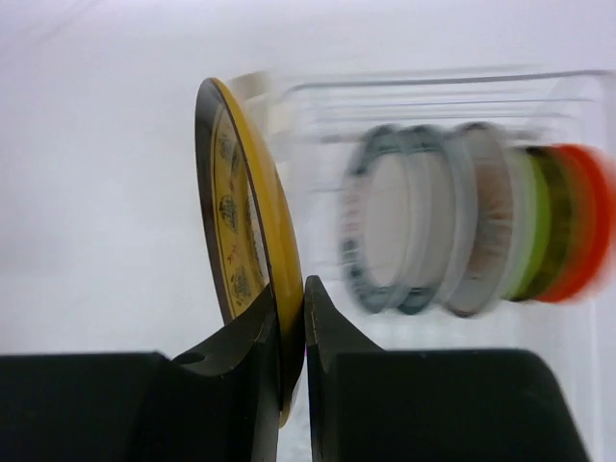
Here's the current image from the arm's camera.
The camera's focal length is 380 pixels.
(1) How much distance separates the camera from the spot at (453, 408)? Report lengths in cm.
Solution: about 3.1 centimetres
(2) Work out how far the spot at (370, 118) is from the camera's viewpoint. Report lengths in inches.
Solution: about 18.6 inches
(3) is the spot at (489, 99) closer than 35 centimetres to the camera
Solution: no
